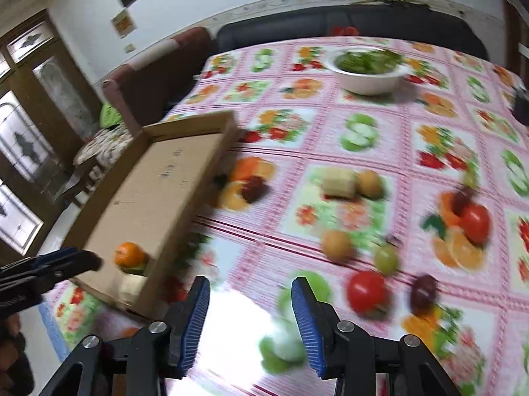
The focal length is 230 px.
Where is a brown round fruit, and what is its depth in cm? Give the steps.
Position in the image: (335, 244)
Opposite edges: (323, 253), (351, 239)
Span in the image = √((351 - 323)² + (253 - 239)²) = 31 px
Actual span ≈ 2.4 cm
Depth = focal length × actual span / span in the image = 230 × 2.4 / 31 = 17.8 cm
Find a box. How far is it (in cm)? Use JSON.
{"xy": [182, 140], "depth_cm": 38.0}
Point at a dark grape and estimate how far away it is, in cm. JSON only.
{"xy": [424, 295], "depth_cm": 12.1}
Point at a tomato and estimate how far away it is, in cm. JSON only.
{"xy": [367, 291], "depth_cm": 13.6}
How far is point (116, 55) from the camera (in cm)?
187.2
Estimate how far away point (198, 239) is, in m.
0.24
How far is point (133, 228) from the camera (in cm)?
28.0
